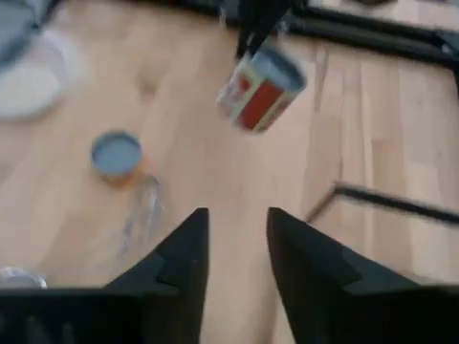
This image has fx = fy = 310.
Need to align with the can at (264,86): what's my horizontal and vertical correction? Measure in m. Number only. Positive means right and down.
+0.030, -0.032
Along the line the hand is pointing, how far ahead of the fingertips does the can at (264,86) lie? Measure in m. Number only.
0.166
